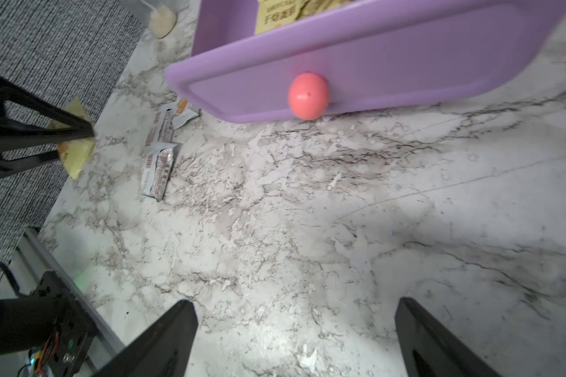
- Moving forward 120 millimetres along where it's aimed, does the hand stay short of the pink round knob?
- No.
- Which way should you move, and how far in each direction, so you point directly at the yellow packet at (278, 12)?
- Left 15 millimetres, then up 127 millimetres.
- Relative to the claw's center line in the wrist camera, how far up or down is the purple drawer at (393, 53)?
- Up 95 millimetres.
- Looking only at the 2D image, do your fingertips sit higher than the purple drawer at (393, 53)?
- No.
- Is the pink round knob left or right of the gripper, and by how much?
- Right 6 millimetres.
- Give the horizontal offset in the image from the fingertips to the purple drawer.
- Right 44 millimetres.
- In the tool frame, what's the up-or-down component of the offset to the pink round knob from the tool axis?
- Up 78 millimetres.
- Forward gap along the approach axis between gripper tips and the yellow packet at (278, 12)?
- 151 millimetres.
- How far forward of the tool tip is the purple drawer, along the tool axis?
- 52 millimetres.
